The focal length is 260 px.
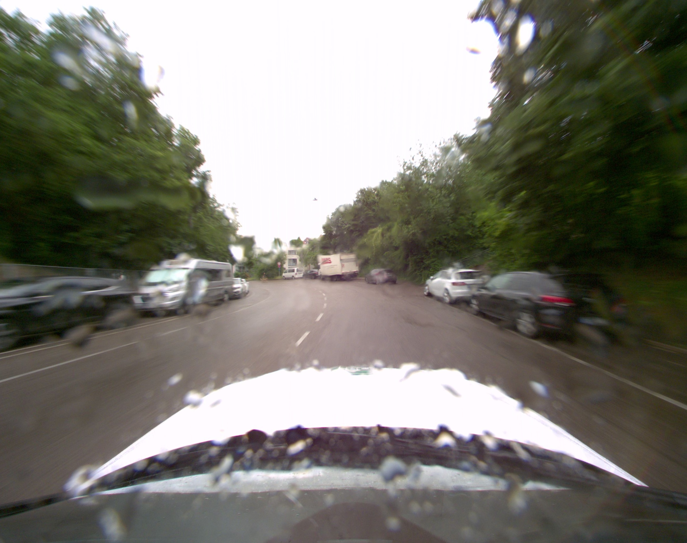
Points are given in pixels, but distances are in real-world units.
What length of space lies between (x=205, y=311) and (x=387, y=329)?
8378 millimetres

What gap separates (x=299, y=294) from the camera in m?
18.6

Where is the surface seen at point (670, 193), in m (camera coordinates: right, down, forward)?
(13.31, -3.13, 10.64)

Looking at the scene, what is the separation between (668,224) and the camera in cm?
1114

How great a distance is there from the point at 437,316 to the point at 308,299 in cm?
809

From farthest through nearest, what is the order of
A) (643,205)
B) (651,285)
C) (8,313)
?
(643,205)
(651,285)
(8,313)

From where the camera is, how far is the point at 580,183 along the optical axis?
6.10m

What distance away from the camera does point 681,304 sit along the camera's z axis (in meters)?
6.20

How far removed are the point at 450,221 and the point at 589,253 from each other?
8659 millimetres

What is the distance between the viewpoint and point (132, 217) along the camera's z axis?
13.9 m

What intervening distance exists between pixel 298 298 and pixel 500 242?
1187cm

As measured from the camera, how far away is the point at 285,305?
1227cm

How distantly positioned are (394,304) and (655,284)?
25.0ft

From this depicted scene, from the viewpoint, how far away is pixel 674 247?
931 cm

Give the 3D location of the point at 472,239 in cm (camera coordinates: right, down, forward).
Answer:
(1028, -252, 2120)

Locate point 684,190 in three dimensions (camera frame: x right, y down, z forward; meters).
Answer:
(14.29, -3.34, 10.94)

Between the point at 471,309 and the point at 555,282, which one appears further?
the point at 471,309

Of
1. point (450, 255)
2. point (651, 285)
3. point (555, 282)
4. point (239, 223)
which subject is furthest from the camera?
point (239, 223)

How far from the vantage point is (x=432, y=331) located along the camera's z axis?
19.9 feet

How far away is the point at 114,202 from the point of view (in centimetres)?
1148

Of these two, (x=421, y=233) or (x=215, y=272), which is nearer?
(x=215, y=272)

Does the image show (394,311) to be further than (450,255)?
No

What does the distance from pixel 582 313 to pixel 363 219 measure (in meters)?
35.0
